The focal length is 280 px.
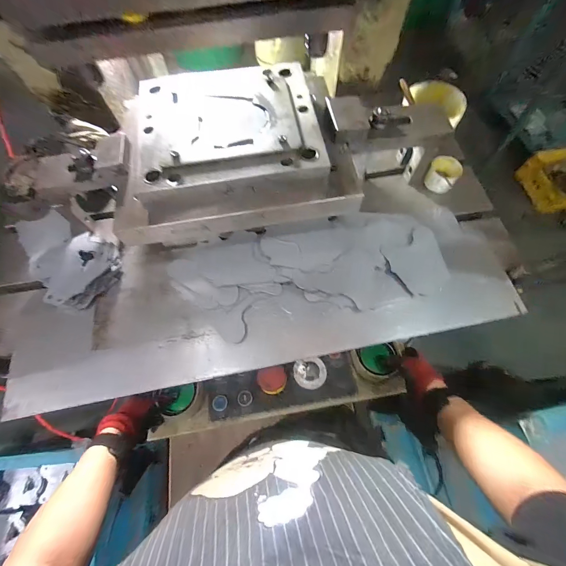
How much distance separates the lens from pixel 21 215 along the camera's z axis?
674 millimetres

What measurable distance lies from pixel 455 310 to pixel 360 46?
699 millimetres

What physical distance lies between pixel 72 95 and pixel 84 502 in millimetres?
867

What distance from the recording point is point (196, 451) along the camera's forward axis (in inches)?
44.73

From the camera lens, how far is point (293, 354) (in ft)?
1.821

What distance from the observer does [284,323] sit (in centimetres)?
56.1

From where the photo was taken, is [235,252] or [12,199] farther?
[12,199]

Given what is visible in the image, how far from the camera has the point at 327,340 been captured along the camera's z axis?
56.1cm

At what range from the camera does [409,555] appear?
0.173 metres

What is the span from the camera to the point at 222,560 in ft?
0.658

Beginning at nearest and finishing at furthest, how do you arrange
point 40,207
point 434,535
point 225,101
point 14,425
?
point 434,535
point 225,101
point 40,207
point 14,425

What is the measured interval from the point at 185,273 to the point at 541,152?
2156mm

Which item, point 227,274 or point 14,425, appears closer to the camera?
point 227,274

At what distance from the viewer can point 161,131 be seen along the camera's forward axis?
0.505m

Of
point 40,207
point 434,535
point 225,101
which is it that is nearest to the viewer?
point 434,535

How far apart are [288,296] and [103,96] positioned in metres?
0.713

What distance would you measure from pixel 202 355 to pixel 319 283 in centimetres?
26.6

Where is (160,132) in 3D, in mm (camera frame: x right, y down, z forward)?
(-218, -268, 503)

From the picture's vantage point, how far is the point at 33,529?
1.008 feet

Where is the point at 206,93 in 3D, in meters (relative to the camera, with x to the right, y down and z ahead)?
(-0.144, -0.354, 0.531)

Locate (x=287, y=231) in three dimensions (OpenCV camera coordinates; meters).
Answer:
(0.010, -0.110, 0.603)

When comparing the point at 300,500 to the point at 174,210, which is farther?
the point at 174,210

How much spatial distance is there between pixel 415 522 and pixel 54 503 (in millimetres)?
399
